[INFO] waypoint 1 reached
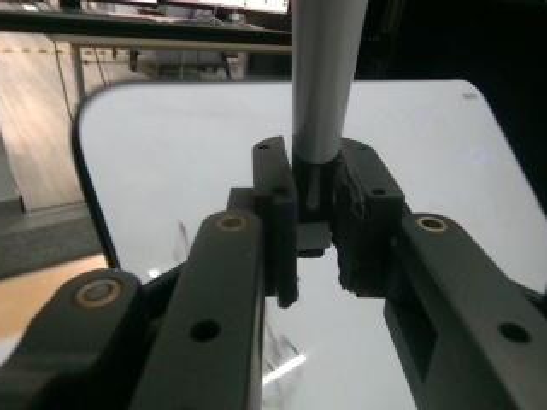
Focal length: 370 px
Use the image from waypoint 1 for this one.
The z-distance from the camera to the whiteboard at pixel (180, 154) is 0.190 m.
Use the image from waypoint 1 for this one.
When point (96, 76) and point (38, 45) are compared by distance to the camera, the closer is point (96, 76).
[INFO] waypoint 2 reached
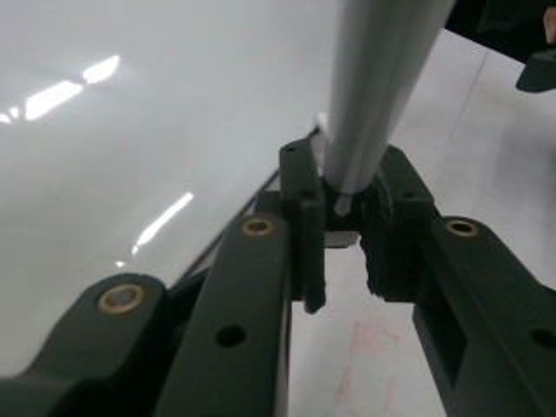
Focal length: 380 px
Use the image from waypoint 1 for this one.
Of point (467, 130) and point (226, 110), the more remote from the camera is point (467, 130).
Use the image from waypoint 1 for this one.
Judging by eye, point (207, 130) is 0.203 m from the camera.
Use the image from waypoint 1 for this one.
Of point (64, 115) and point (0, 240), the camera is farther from point (64, 115).
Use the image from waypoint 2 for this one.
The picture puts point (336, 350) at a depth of 0.186 m.
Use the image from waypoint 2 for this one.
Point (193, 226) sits 0.170 m from the camera.
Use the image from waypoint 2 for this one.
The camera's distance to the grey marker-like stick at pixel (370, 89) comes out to 0.065 m.
